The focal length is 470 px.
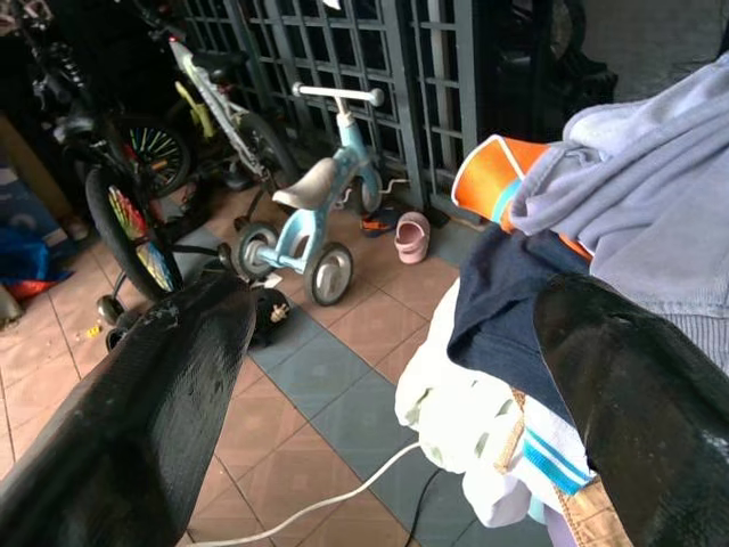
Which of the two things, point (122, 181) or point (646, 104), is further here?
point (122, 181)

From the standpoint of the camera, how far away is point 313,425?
3.349 feet

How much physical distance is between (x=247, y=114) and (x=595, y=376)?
1.543m

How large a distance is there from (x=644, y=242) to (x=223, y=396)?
20.8 cm

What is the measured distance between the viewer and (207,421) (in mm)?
77

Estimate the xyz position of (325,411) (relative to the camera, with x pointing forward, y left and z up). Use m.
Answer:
(1.040, 0.094, -0.313)

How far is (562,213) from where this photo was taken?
0.869ft

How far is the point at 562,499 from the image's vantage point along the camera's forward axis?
0.801 ft

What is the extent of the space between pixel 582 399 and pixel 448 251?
1.252 meters

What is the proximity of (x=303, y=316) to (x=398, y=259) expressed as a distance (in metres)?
0.315

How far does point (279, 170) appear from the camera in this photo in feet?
4.973

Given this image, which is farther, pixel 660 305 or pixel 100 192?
pixel 100 192

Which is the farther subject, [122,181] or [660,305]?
[122,181]

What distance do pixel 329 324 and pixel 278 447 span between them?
340 mm

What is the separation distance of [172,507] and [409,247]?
1231 mm

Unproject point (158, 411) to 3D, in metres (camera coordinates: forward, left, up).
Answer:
(0.061, 0.027, -0.018)

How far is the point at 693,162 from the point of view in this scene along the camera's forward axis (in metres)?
0.226

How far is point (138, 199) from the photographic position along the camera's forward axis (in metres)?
1.361

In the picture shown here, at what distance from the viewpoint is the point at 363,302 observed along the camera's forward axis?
1253 millimetres

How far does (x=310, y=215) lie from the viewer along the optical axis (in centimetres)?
125.4

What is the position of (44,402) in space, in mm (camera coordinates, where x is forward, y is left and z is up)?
(1250, 871, -353)

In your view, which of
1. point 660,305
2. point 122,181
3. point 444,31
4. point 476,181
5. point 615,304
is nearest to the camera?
point 615,304

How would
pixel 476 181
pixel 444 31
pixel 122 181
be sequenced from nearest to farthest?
pixel 476 181 < pixel 444 31 < pixel 122 181
